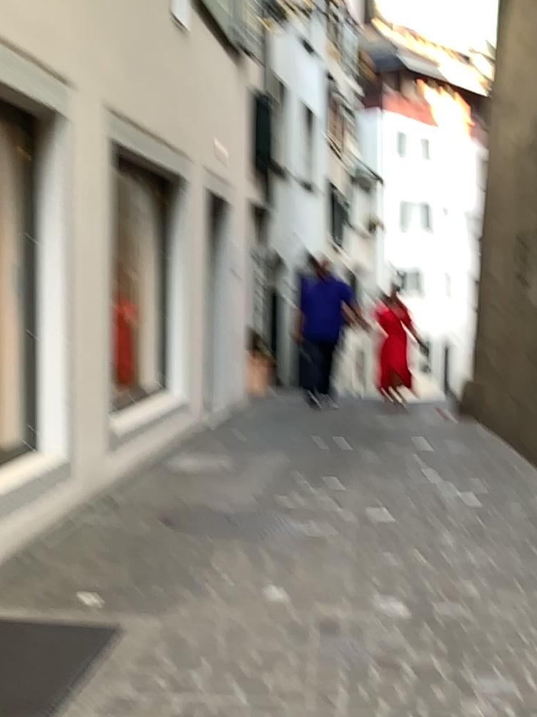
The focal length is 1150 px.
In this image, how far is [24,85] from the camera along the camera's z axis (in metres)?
4.46

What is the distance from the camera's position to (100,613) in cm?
416

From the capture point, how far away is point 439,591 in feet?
14.4

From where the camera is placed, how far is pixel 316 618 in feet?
13.6

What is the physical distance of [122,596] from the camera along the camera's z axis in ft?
14.3

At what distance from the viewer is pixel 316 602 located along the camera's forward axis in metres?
4.33

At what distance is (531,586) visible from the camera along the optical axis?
4469 mm

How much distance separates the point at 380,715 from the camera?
3.33 metres

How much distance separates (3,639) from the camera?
3858 mm
